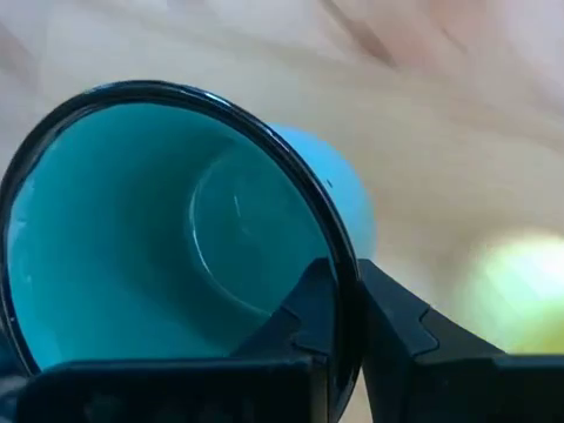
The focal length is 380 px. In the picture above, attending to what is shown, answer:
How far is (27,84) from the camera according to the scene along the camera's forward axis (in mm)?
257

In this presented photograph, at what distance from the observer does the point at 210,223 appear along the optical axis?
157 millimetres

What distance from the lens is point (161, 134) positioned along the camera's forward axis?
0.416 ft

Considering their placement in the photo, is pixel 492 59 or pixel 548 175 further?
pixel 492 59

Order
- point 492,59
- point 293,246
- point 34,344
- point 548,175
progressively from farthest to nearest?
point 492,59
point 548,175
point 293,246
point 34,344

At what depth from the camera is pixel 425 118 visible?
7.97 inches

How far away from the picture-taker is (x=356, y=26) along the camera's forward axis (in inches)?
9.54

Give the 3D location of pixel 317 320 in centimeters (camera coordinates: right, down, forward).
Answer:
(0.7, 2.0, 6.9)

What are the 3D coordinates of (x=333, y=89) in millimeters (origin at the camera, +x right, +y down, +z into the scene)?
(29, -68, 212)

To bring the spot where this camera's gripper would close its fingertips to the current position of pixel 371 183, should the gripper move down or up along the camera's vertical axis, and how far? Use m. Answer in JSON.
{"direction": "up", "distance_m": 0.035}

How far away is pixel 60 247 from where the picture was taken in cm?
12.8

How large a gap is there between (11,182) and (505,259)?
0.601 feet

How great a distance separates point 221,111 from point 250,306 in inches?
3.55

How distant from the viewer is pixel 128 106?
0.109 m

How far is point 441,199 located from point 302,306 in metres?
0.159

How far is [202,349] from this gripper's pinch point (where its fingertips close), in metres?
0.067

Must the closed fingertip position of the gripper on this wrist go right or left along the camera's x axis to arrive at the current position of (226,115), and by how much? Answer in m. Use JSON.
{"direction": "left", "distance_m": 0.033}

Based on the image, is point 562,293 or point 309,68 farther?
point 309,68

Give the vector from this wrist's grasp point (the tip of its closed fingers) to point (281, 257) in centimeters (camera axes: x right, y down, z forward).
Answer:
(-2.0, -0.1, 4.2)

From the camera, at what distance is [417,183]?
0.686 ft

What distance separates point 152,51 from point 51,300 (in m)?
0.164

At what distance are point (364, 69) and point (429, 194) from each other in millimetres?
78

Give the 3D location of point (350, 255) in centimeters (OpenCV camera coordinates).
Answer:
(1.6, 1.0, 8.9)

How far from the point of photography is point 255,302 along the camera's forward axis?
157mm

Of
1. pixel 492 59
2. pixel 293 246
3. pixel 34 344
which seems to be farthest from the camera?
pixel 492 59

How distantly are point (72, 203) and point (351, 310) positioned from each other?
96mm

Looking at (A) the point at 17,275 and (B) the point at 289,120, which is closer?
(A) the point at 17,275
